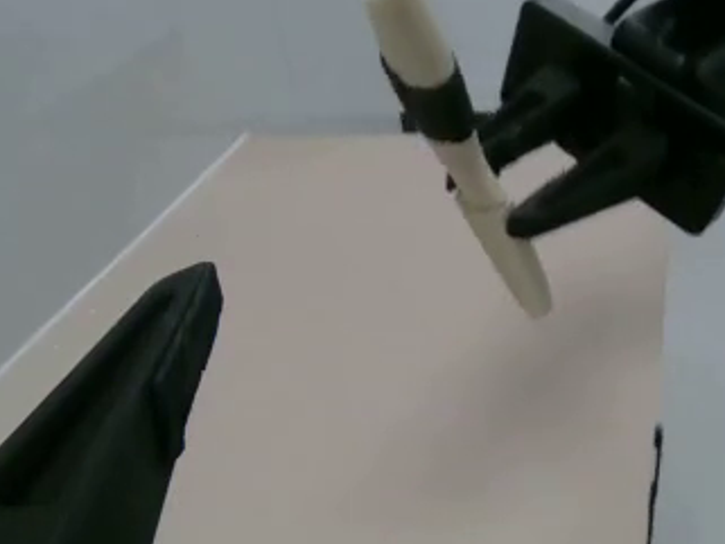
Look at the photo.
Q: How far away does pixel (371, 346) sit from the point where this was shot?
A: 63.2cm
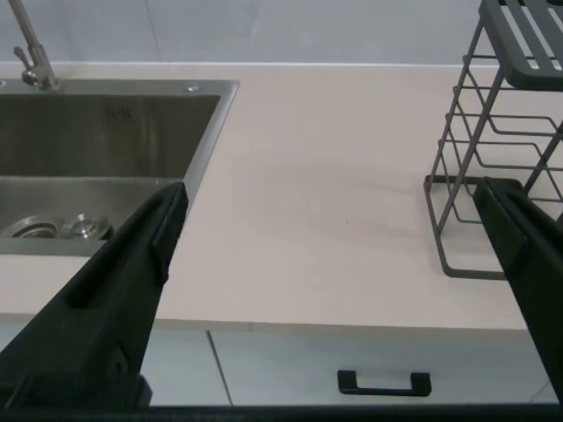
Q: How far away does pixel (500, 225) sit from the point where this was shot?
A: 10.8cm
